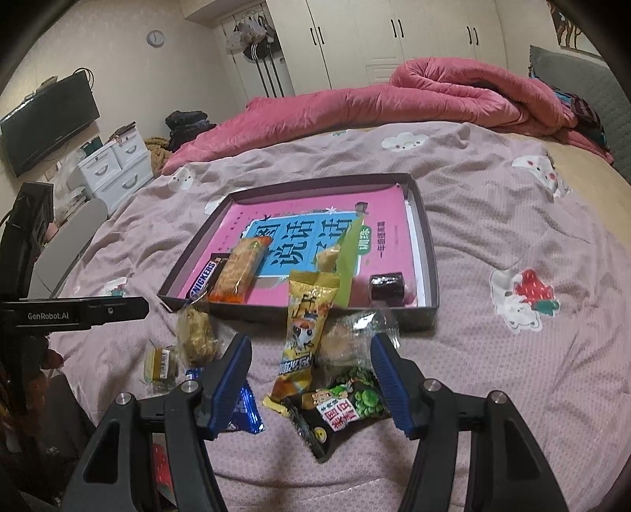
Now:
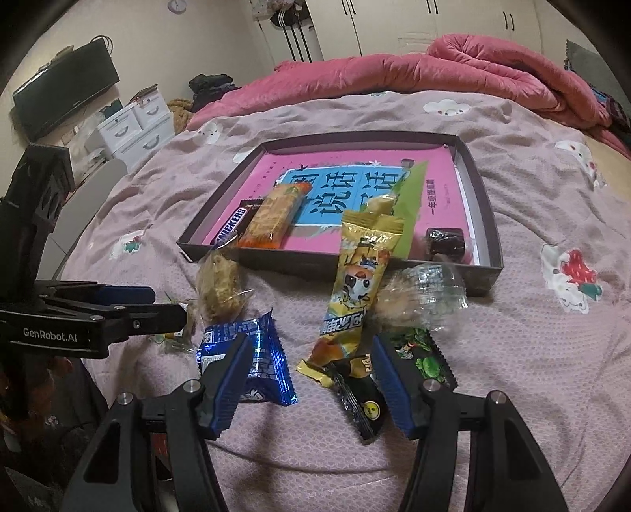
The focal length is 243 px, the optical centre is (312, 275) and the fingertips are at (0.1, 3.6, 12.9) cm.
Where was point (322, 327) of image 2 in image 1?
[279, 368]
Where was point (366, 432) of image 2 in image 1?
[319, 452]
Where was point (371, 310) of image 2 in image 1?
[316, 353]
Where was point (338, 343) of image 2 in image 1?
[292, 381]
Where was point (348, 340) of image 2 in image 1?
[300, 378]
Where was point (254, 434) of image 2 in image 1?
[231, 457]
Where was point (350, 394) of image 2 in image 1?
[303, 422]
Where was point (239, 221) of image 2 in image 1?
[210, 275]
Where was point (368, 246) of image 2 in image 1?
[310, 301]
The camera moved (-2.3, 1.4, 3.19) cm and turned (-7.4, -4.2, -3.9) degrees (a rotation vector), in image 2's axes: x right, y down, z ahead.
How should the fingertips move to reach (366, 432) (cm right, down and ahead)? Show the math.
Match in image 1: (319, 452)
Lens distortion: too large to triangulate
Depth by eye ~ 11.1 cm
Right of the camera ~ 3.0 cm
Down from the camera ~ 8.6 cm
Offset = (right, down, depth) - fingertips = (3.0, 8.6, 11.1) - (0.1, 3.6, 12.9) = (2.9, 5.0, -1.8) cm
Is that point where the fingertips would close? no
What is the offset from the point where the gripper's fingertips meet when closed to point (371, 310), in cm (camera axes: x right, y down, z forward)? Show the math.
Match in image 1: (316, 353)
Lens distortion: small
Corrected for the turn = (316, 353) rotated by (7.4, 4.2, 3.9) degrees = (329, 320)
Disparity in x = 329 - 371 = -42 px
Pixels from centre = 329 - 312 = 17 px
Depth = (focal length * move right - pixels from centre * move ahead) / disparity = (243 * (-2.3) - 17 * 3.19) / (-42) = (-558.9 - 54.23) / (-42) = -613.13 / (-42) = 14.6 cm
Right of the camera = (x - centre x) * depth / focal length = (371 - 312) * 14.6 / 243 = 3.5 cm
Down from the camera = (y - centre y) * depth / focal length = (310 - 275) * 14.6 / 243 = 2.1 cm
Offset = (right, down, depth) - fingertips = (3.5, 2.1, 14.6) - (0.1, 3.6, 12.9) = (3.4, -1.5, 1.7) cm
Is that point where the fingertips would close? no
